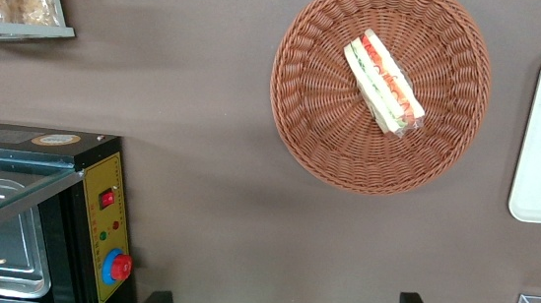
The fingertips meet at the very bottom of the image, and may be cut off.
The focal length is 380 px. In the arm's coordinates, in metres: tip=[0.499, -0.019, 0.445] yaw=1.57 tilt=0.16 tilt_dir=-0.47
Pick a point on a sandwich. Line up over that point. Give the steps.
Sandwich: at (384, 88)
Going straight down, the gripper lands at: (328, 122)
Error right in the picture ~ 0.072 m
Error up in the picture ~ 0.058 m
Picture right, in the arm's axes = (cos(yaw), sin(yaw)) = (cos(1.57), sin(1.57)) = (0.001, 1.000)
Picture up, in the arm's axes = (-sin(yaw), cos(yaw)) = (-1.000, 0.001)
Move = error right * picture right + error up * picture up = 0.072 * (0.001, 1.000) + 0.058 * (-1.000, 0.001) = (-0.058, 0.072) m
Target = tip + move = (0.499, -0.019) + (-0.058, 0.072) = (0.441, 0.053) m
Distance to move = sqrt((-0.058)**2 + 0.072**2) = 0.092 m
Lined up before the move (within 0.02 m)? 0.092 >= 0.02, so no
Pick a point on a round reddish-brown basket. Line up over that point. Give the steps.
Round reddish-brown basket: at (315, 121)
Going straight down, the gripper lands at: (328, 122)
Error right in the picture ~ -0.020 m
Error up in the picture ~ 0.002 m
Picture right, in the arm's axes = (cos(yaw), sin(yaw)) = (cos(1.57), sin(1.57)) = (0.001, 1.000)
Picture up, in the arm's axes = (-sin(yaw), cos(yaw)) = (-1.000, 0.001)
Move = error right * picture right + error up * picture up = -0.020 * (0.001, 1.000) + 0.002 * (-1.000, 0.001) = (-0.002, -0.020) m
Target = tip + move = (0.499, -0.019) + (-0.002, -0.020) = (0.497, -0.039) m
Distance to move = sqrt((-0.002)**2 + (-0.020)**2) = 0.02010 m
Lined up before the move (within 0.02 m)? 0.02010 >= 0.02, so no
